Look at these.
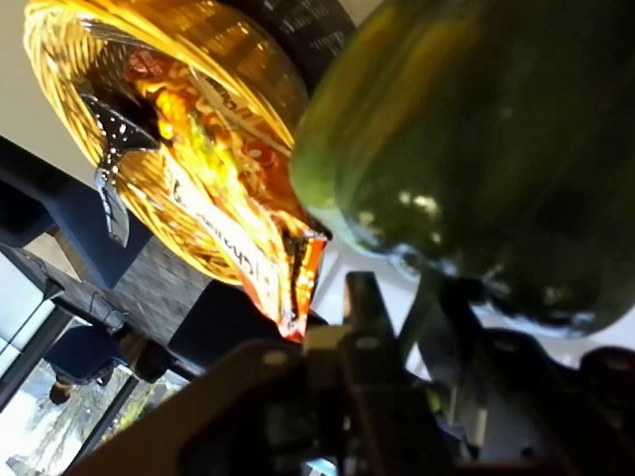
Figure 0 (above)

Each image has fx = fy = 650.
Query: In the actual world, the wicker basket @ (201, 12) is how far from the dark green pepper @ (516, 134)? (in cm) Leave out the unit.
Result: 19.0
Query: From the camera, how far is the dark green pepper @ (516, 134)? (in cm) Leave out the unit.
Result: 12.0
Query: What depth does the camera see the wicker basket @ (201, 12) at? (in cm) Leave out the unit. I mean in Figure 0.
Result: 27.2
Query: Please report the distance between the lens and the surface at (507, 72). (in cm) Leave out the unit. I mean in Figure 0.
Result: 12.0
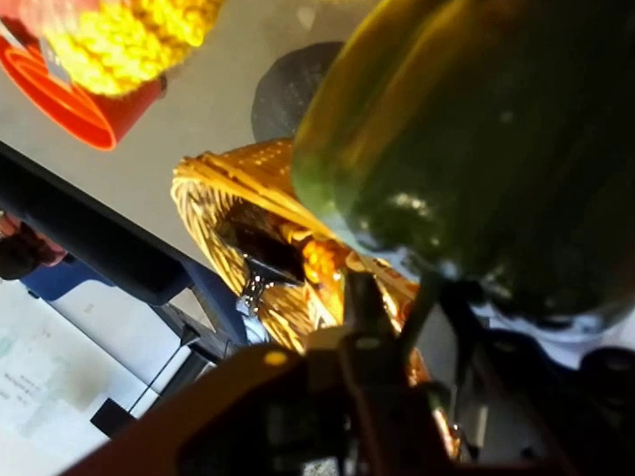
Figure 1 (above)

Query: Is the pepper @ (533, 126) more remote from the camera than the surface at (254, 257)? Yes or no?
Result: no
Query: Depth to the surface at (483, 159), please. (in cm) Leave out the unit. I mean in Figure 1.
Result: 12.4
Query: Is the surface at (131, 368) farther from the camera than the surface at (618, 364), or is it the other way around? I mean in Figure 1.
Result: surface at (131, 368)
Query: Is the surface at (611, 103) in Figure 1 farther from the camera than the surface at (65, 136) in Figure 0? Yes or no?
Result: no
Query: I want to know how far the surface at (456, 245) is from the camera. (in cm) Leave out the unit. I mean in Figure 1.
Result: 12.7
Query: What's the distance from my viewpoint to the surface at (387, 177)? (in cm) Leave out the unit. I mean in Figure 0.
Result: 12.8
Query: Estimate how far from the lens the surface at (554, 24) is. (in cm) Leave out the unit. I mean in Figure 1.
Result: 12.2
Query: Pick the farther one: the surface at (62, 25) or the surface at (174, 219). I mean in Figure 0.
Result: surface at (174, 219)
